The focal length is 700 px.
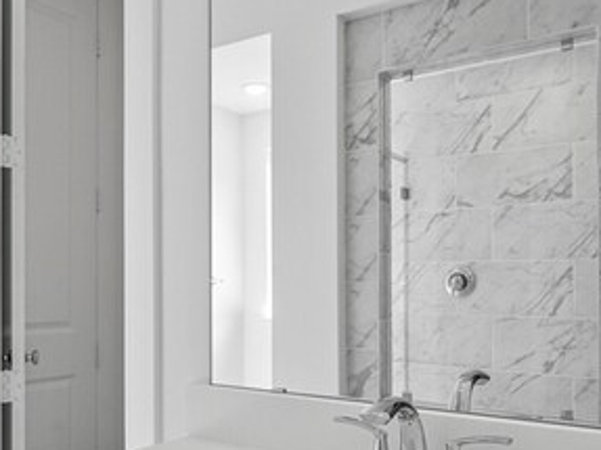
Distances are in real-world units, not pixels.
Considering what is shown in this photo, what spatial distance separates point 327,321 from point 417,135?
320 millimetres

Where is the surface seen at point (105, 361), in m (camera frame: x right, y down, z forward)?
(-0.73, 0.51, 2.55)

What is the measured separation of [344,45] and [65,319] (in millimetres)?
1659

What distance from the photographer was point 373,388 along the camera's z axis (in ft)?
3.49

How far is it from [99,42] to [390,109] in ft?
6.00

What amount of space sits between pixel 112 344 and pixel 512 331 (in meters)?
1.92

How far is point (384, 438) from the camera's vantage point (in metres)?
0.89

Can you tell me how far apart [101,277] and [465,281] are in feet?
5.98

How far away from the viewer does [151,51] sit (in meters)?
1.28

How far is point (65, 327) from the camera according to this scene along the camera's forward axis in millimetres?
2390

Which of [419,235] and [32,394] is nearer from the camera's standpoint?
[419,235]

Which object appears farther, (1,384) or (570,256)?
(1,384)

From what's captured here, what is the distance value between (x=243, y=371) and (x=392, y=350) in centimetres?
25

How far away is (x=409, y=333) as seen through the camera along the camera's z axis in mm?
1051

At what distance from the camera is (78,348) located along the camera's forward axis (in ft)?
8.01

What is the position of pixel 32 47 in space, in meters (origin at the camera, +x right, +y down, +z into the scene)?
(-0.91, -0.60, 2.34)

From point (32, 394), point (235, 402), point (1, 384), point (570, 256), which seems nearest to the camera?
point (570, 256)

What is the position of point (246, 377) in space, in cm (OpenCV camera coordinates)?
(-9, 25, 115)

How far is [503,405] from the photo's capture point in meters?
0.95

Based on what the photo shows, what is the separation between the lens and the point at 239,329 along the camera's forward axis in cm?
116

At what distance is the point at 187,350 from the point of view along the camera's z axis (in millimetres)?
1201

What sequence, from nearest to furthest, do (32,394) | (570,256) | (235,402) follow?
(570,256), (235,402), (32,394)

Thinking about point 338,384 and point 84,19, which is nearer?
point 338,384
